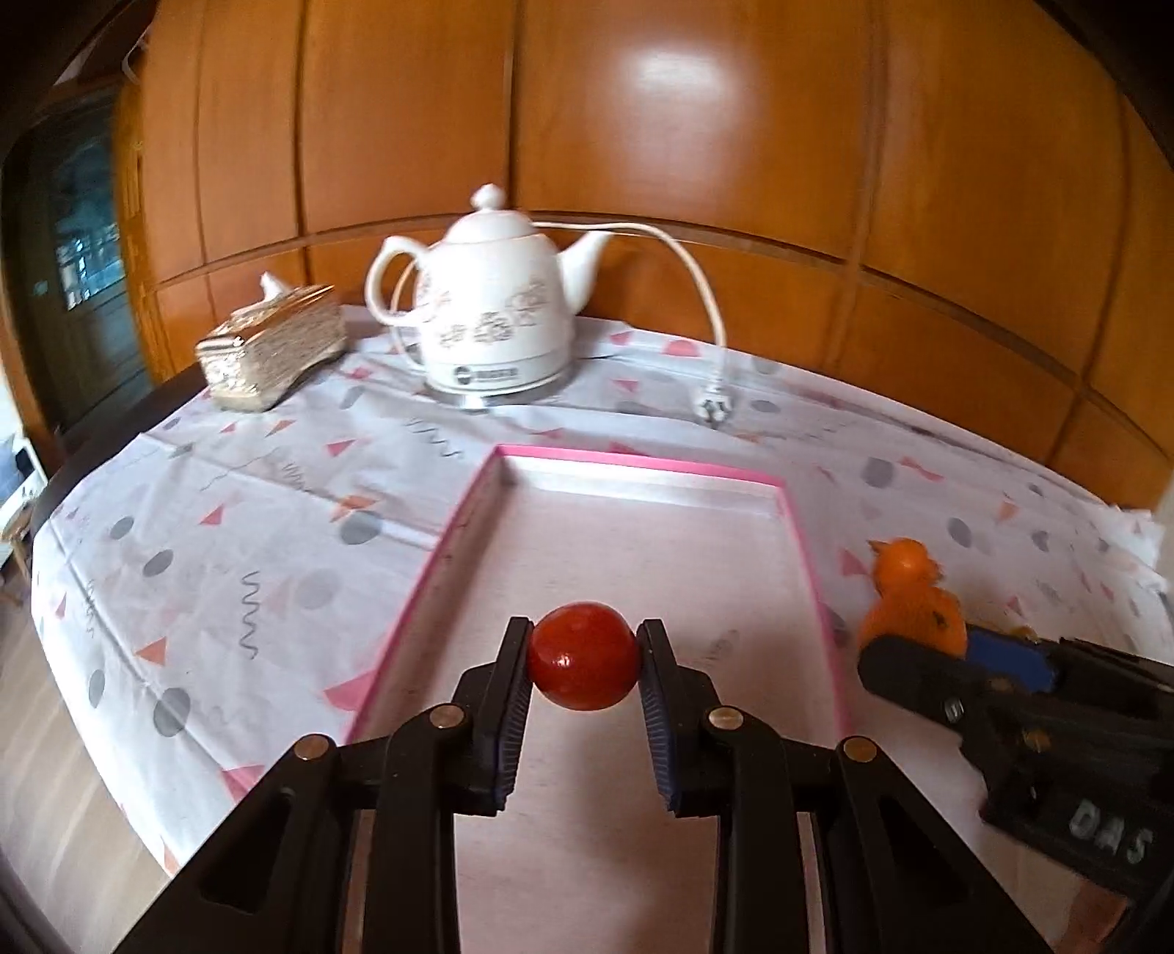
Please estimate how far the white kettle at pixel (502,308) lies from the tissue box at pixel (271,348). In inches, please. approx 10.9 inches
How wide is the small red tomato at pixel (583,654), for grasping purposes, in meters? It's about 0.027 meters across.
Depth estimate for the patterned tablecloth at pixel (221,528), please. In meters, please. It's roughly 0.257 meters from the lens.
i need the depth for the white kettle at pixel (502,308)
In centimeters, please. The white kettle at pixel (502,308) sits about 33.3 centimeters away.
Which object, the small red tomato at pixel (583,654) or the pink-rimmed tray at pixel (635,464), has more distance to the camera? the pink-rimmed tray
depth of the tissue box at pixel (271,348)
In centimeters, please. Close to 37.9 centimeters.
